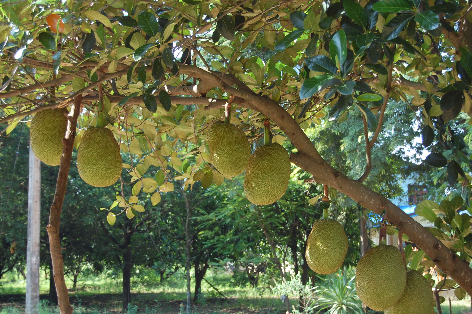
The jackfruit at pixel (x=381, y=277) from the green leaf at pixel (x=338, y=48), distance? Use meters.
1.25 metres

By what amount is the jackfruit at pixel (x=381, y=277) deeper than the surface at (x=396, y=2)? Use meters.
0.72 metres

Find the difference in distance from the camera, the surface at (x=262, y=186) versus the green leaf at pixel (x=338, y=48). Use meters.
0.74 metres

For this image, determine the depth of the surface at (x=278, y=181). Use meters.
2.70 metres

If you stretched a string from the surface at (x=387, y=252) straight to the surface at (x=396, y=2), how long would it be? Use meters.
1.28 metres

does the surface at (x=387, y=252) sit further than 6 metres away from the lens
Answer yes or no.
no

